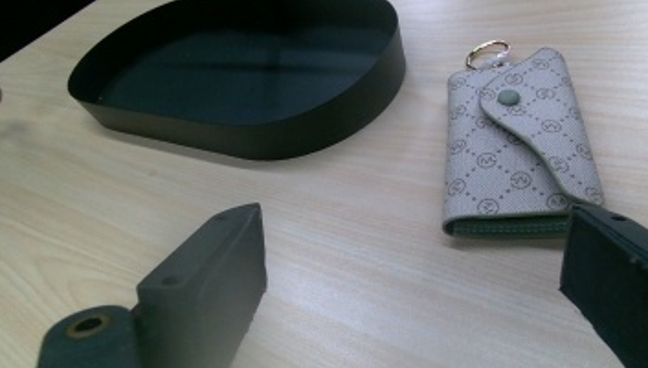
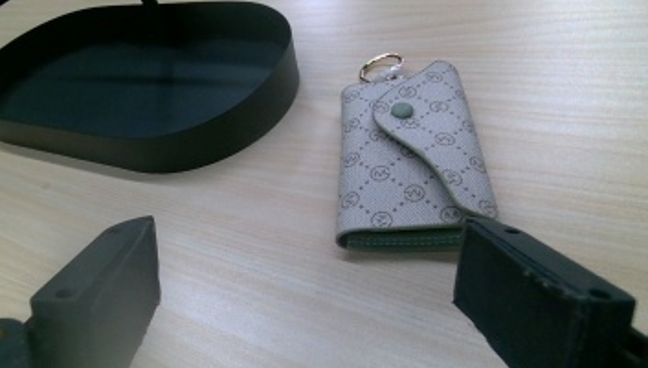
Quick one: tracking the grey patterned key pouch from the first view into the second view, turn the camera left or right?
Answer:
left
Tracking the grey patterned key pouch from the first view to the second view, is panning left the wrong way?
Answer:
no
